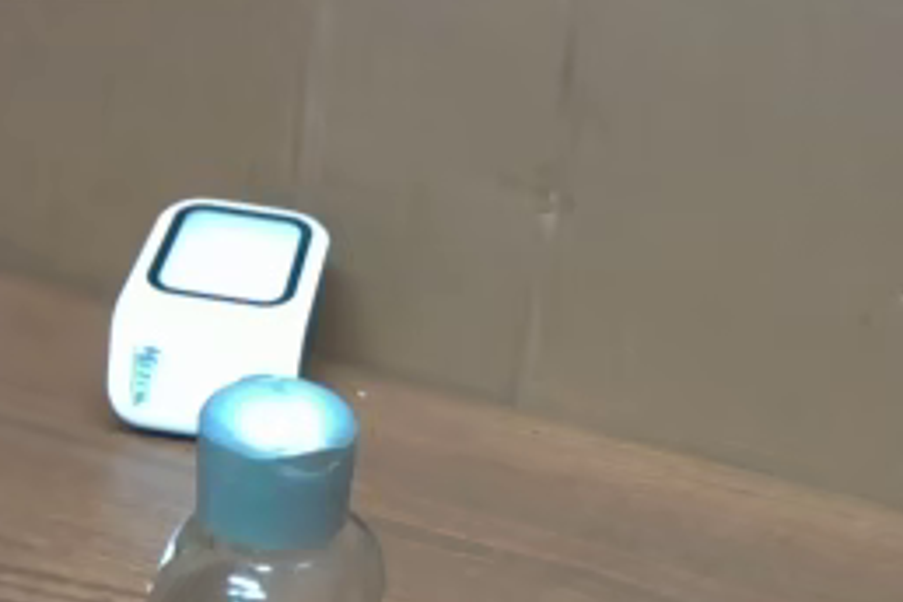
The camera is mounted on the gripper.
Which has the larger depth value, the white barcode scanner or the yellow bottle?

the white barcode scanner

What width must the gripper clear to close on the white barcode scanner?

about 9 cm

